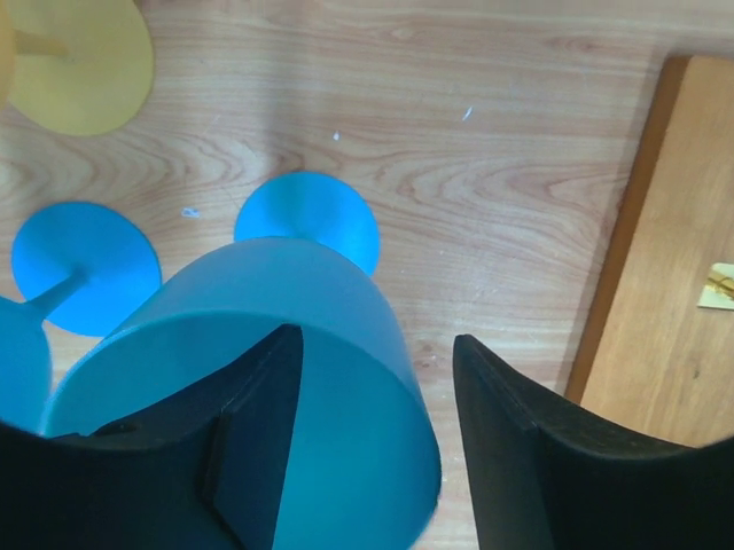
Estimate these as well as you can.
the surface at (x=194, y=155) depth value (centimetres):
24.0
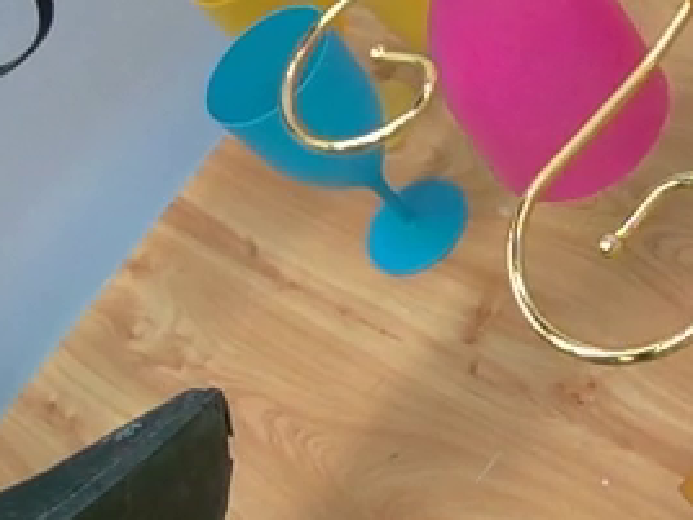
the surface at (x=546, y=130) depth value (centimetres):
39.7
